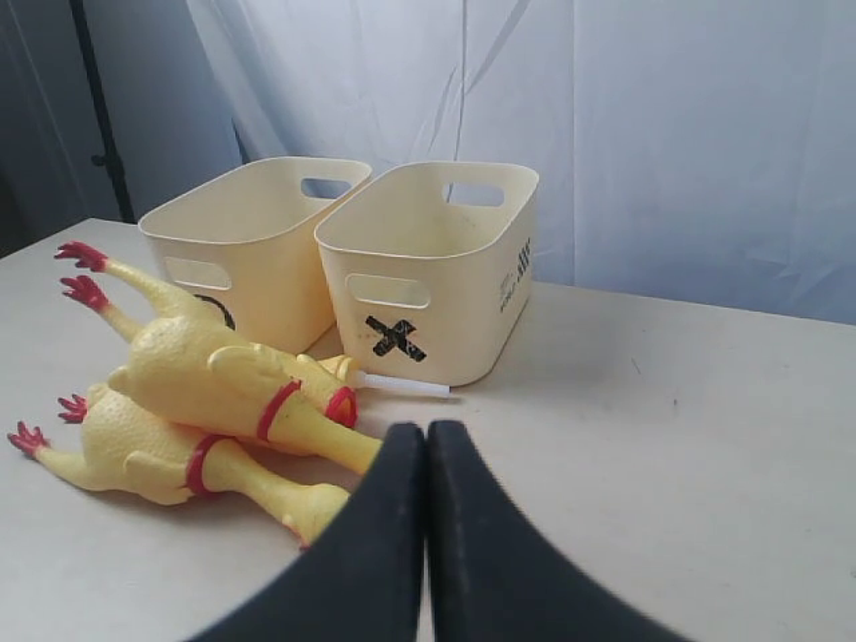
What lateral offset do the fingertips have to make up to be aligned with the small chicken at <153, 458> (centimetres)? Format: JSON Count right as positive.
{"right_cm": -20.0}

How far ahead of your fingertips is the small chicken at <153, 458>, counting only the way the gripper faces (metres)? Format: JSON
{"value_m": 0.323}

